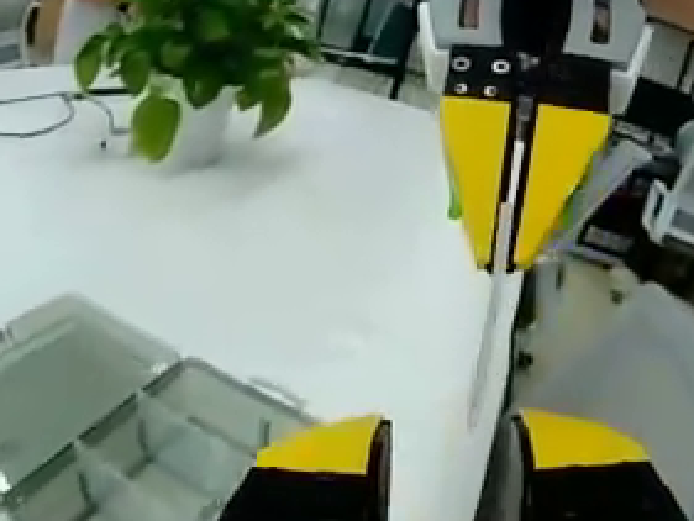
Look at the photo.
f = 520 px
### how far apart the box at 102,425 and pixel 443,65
It's about 9.5 in.

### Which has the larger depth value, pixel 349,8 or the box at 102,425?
pixel 349,8

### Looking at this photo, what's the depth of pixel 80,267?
The camera is 17.1 in from pixel 80,267.

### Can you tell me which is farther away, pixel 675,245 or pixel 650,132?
That would be pixel 650,132.

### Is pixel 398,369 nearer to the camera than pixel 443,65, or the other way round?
It's pixel 443,65.

